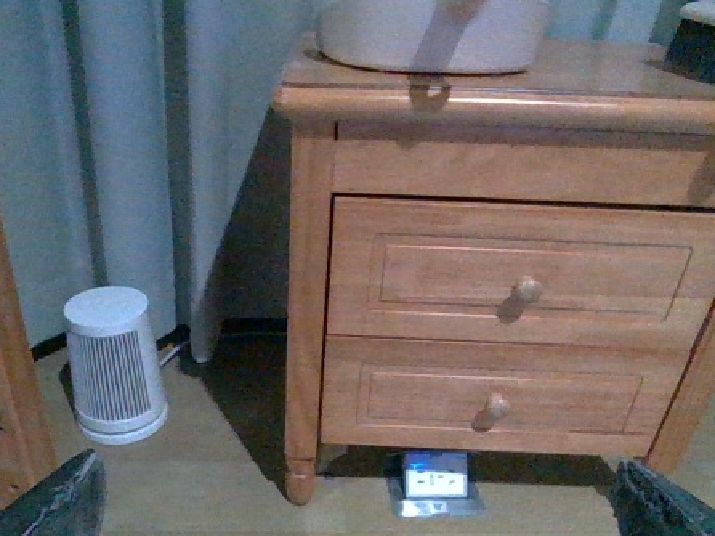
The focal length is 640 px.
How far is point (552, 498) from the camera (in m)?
0.79
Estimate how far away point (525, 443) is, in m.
0.73
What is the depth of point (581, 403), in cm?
69.6
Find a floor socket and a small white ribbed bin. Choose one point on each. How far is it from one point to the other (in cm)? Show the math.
Floor socket: pixel (436, 479), depth ≈ 78.8 cm
Small white ribbed bin: pixel (114, 361), depth ≈ 83.2 cm
Offset across the image ≈ 43.4 cm
Depth offset = 83.2 - 78.8 = 4.4 cm
Straight-line distance = sqrt(offset across the image^2 + depth offset^2) = sqrt(43.4^2 + 4.4^2) = 43.6 cm
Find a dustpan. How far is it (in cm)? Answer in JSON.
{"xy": [436, 26], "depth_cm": 53.6}
